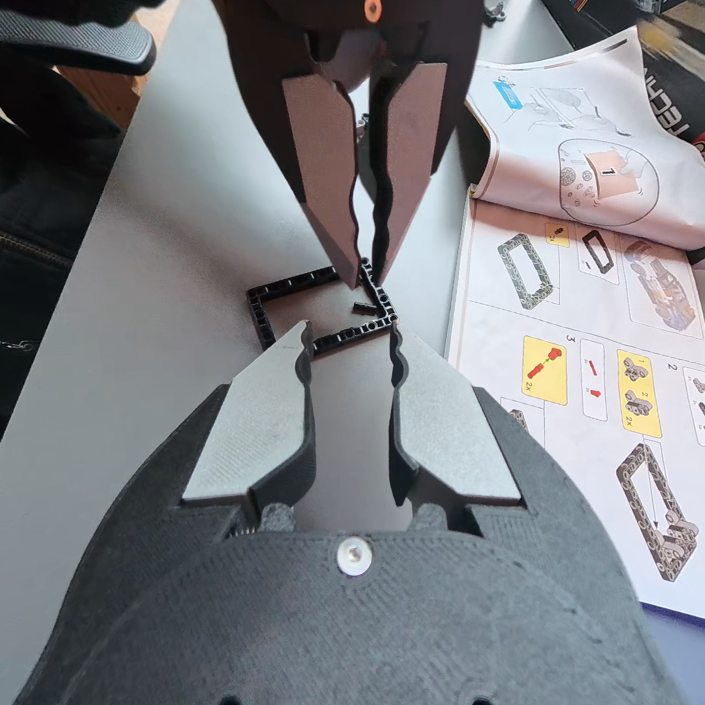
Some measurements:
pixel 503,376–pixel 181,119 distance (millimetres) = 327
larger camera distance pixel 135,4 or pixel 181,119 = pixel 181,119
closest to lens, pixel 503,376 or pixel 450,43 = pixel 450,43
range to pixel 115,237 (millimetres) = 202
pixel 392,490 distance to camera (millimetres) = 151
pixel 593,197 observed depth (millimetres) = 218
